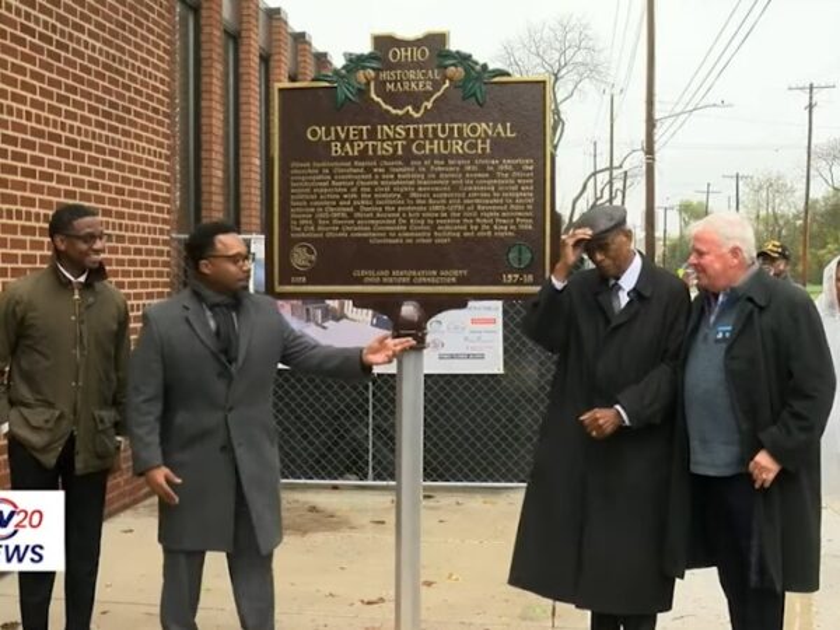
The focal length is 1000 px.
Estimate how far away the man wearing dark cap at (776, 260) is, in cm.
790.6
